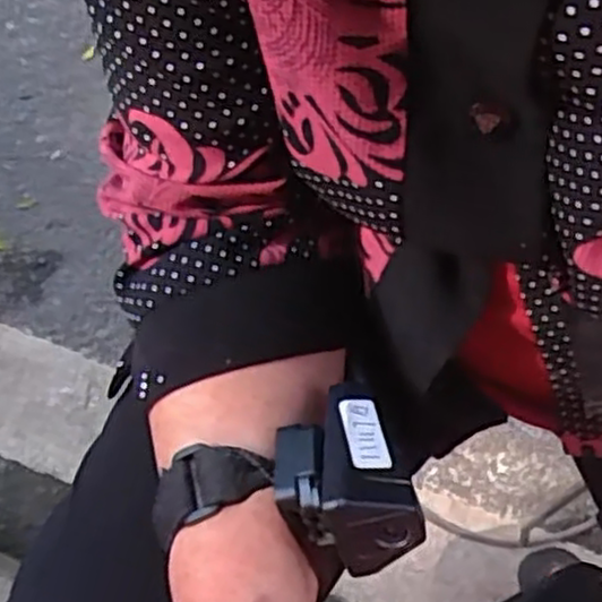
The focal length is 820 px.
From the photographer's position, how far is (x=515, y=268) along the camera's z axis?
0.339 metres

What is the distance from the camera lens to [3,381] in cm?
104.8

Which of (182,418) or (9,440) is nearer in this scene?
(182,418)

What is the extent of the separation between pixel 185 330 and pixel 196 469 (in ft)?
0.203

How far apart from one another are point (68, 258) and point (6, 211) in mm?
124

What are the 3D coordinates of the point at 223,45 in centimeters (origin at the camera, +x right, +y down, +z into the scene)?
(-2.8, -9.3, 29.4)

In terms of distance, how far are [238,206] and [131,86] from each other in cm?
6.6

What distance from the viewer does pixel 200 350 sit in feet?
1.067

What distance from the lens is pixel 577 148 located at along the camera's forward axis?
250mm

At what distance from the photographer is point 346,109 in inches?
10.30

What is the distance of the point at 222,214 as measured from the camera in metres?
0.343

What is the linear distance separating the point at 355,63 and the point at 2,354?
91.8 centimetres

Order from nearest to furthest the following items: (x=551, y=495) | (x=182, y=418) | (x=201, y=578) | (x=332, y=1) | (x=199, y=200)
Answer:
(x=332, y=1) < (x=201, y=578) < (x=182, y=418) < (x=199, y=200) < (x=551, y=495)

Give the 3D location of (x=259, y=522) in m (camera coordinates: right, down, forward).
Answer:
(-0.014, 0.075, 0.282)

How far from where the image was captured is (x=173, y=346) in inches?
13.05

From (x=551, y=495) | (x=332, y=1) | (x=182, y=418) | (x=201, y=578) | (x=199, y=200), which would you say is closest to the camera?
(x=332, y=1)

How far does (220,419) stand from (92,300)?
82.9cm

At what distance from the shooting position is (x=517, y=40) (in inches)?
8.65

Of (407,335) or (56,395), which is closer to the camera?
(407,335)

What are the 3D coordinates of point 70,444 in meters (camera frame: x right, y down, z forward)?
(-0.282, 0.175, 1.012)

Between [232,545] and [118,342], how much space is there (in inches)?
32.01

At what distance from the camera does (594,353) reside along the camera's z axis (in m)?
0.348

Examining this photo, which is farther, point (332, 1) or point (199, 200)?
point (199, 200)
